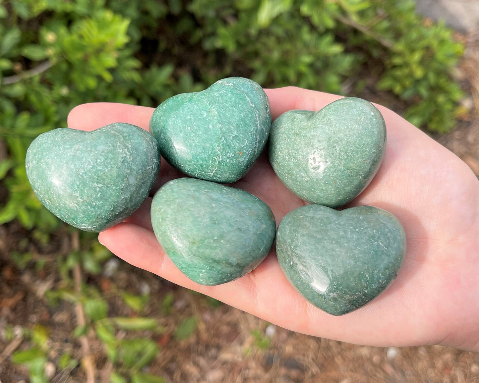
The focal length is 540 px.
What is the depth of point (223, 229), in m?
0.191
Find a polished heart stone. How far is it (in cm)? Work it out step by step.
Pixel: (93, 173)
Endpoints: (28, 179), (158, 166)
Apparent size = √((158 − 28)² + (179 − 166)²) = 131 px
True size ≈ 4.7 cm
Distance = focal length × true size ÷ apparent size = 540 × 4.7 ÷ 131 = 19.4 cm
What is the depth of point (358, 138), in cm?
19.8
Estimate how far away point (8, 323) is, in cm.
25.6
